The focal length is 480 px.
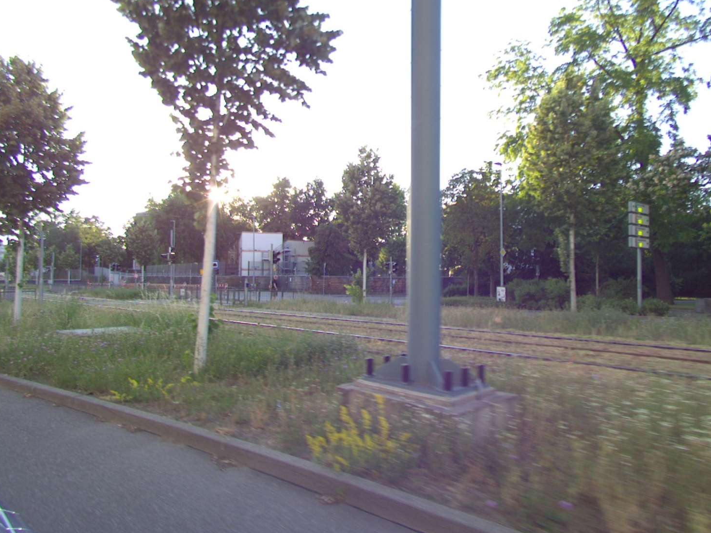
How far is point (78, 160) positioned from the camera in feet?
45.9

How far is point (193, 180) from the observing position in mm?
6794

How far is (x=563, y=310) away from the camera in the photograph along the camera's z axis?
26.2 metres

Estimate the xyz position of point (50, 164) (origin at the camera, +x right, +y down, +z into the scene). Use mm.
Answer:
(-7844, -2572, 12959)

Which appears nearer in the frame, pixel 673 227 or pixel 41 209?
pixel 41 209

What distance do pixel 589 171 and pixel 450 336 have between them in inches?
288

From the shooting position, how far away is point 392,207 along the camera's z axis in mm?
21472

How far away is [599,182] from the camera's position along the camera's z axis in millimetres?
14359

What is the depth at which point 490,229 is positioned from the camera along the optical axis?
1229 inches

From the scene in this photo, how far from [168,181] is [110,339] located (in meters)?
3.46

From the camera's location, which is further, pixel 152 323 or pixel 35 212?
pixel 35 212

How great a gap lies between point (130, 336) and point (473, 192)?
93.8 ft

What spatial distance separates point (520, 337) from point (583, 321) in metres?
2.18

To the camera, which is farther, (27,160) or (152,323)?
(27,160)

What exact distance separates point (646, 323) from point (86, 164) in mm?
16292

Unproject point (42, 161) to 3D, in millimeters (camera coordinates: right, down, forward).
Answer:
(-8151, -2666, 13154)

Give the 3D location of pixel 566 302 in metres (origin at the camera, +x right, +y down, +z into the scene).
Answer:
(11.50, 1.88, 25.61)

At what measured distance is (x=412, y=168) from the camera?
4.55 meters

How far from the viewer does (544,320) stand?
1459 centimetres

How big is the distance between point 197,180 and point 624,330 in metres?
9.90

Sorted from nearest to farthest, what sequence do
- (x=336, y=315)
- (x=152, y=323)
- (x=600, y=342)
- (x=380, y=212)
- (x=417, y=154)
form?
(x=417, y=154), (x=600, y=342), (x=152, y=323), (x=336, y=315), (x=380, y=212)

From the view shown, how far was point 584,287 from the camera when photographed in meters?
42.4

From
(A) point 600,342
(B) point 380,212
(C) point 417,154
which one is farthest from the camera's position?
(B) point 380,212
